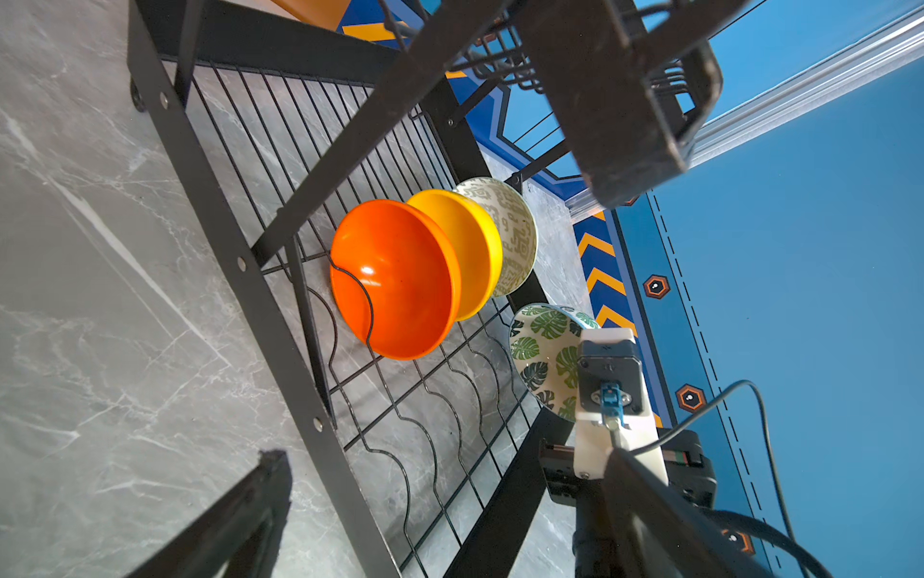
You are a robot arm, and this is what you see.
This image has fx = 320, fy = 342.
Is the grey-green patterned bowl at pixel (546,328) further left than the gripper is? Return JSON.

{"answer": false}

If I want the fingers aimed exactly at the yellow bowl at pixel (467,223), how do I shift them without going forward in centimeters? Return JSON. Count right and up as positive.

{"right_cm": 1.2, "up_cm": 1.3}

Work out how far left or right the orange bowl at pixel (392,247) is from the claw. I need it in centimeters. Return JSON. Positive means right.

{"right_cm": -4.5}

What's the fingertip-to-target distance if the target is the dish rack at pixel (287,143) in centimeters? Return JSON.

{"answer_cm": 28.9}

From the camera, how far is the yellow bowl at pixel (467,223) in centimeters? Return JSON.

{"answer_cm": 25.4}

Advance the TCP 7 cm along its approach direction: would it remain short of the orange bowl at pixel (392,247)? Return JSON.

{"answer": true}

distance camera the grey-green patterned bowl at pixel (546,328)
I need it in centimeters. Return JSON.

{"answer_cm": 34.2}

